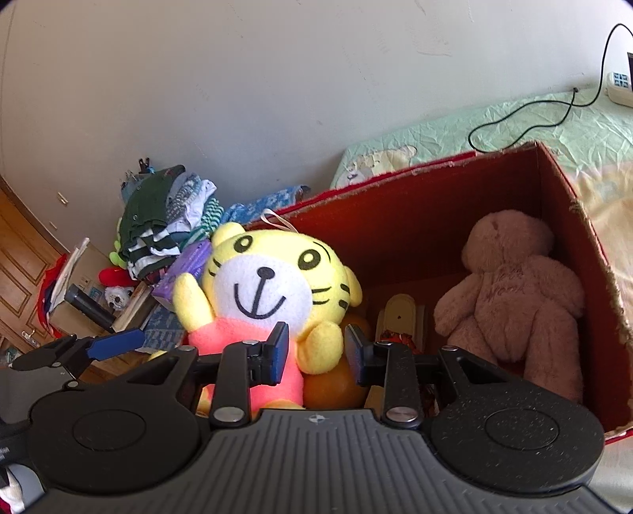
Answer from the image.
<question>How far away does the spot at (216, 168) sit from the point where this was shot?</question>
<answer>About 75.7 centimetres.</answer>
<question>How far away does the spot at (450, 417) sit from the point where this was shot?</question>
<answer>About 5.3 centimetres.</answer>
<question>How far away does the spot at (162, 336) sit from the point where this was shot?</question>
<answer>About 53.8 centimetres.</answer>
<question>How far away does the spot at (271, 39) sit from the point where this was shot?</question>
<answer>About 45.5 centimetres.</answer>
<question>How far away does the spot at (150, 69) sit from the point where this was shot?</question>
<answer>About 53.7 centimetres.</answer>
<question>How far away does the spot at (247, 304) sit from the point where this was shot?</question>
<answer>About 20.1 centimetres.</answer>
